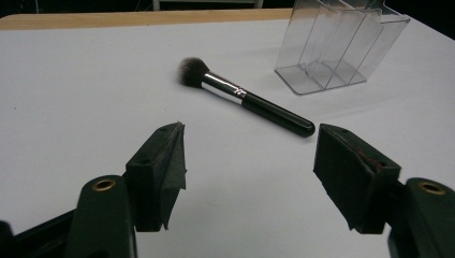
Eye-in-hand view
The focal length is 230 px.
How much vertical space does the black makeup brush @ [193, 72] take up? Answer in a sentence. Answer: It's 2.3 cm tall.
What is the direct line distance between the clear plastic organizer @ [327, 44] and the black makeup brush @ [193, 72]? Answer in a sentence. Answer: I'd say 14.2 cm.
